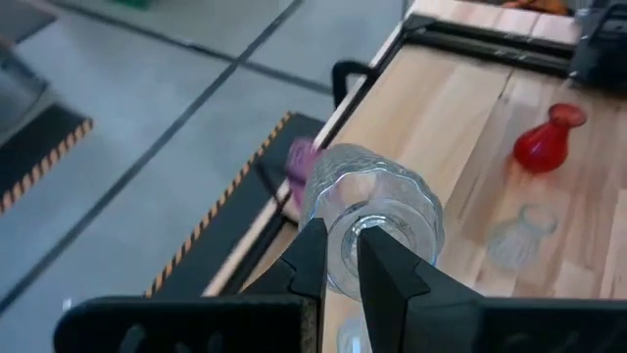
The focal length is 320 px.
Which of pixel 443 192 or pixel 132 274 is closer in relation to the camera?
pixel 443 192

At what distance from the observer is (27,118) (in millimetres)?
2116

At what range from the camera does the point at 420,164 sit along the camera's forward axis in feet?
1.548

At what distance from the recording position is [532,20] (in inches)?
25.76

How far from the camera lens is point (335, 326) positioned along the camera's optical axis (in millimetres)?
413

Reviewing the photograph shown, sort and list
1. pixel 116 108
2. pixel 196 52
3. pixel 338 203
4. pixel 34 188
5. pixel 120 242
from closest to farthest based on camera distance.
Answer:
pixel 338 203 < pixel 120 242 < pixel 34 188 < pixel 116 108 < pixel 196 52

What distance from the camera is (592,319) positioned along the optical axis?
3.5 centimetres

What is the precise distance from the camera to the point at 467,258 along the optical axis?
0.434 metres

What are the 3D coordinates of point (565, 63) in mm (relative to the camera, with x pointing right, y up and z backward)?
(457, 212, -573)

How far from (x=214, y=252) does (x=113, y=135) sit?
1.113 m

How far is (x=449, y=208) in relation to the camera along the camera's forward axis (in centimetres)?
47.6

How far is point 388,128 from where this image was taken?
0.515m

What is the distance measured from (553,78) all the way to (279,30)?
6.626 feet

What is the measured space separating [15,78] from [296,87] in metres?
2.062

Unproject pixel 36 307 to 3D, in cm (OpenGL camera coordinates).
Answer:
(-123.2, -56.7, -138.8)

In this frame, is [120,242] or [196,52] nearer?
[120,242]

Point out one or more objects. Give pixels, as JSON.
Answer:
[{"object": "clear ribbed vase", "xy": [372, 216]}]

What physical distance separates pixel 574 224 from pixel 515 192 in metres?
0.082
